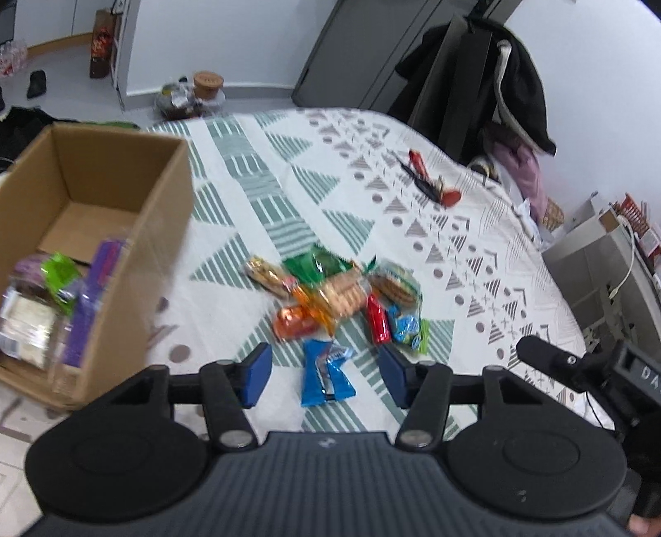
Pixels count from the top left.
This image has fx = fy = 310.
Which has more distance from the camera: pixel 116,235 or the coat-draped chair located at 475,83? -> coat-draped chair located at 475,83
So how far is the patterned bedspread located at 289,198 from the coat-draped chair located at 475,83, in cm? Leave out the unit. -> 52.5
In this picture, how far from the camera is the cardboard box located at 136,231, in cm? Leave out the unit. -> 14.6
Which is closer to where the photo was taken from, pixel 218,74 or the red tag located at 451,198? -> red tag located at 451,198
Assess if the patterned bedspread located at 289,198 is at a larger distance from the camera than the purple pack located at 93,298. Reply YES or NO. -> YES
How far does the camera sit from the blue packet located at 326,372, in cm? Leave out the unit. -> 23.2
